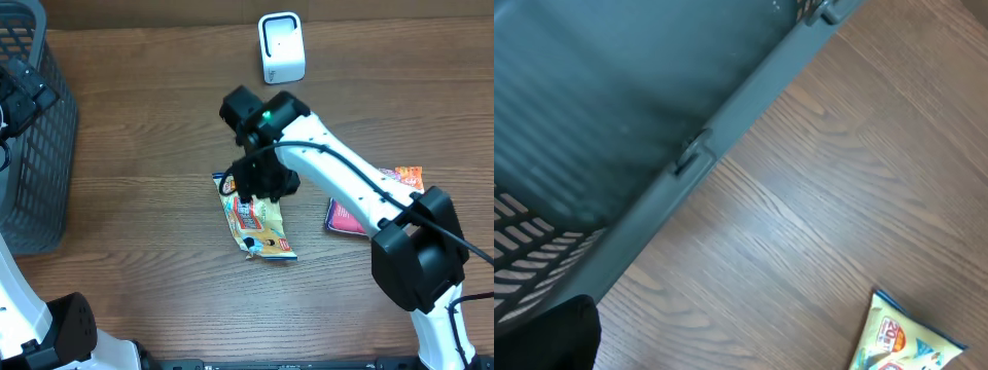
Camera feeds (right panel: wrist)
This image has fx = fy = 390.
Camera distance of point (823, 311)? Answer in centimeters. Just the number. 46.7
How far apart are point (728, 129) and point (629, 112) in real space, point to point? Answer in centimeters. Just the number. 27.8
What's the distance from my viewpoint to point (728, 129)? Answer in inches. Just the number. 6.8
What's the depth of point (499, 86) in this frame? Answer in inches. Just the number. 16.2
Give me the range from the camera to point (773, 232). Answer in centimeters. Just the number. 46.2
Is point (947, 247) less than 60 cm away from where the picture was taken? yes
